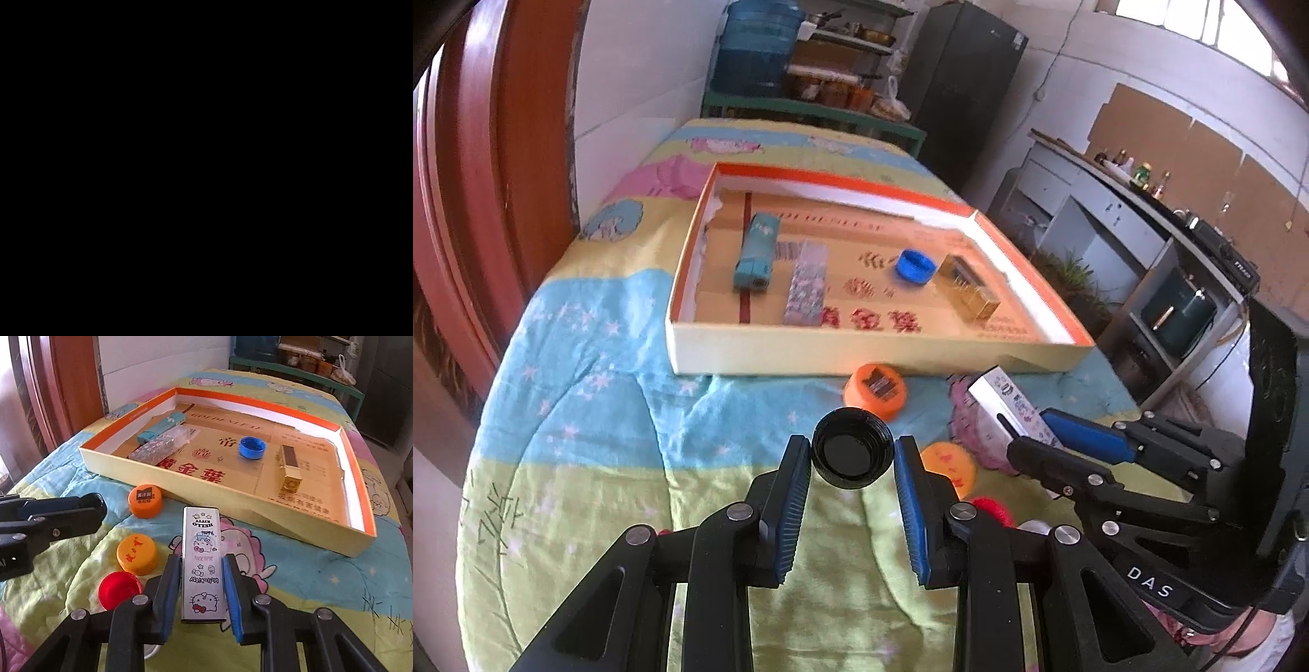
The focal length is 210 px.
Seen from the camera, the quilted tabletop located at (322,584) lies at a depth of 134 mm.
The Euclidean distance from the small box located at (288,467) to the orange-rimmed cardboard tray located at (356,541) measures 100 mm.
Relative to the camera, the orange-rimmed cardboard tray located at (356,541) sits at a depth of 134 mm.
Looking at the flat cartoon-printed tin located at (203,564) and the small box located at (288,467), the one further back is the small box.
